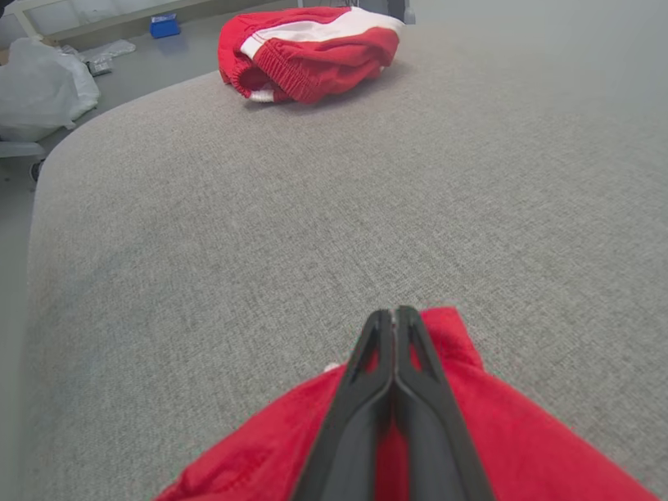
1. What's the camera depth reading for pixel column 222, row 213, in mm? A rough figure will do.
237 mm
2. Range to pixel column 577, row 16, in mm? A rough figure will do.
614 mm
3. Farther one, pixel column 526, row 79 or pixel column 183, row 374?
pixel column 526, row 79
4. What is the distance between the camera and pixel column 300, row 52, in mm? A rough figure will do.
285 mm
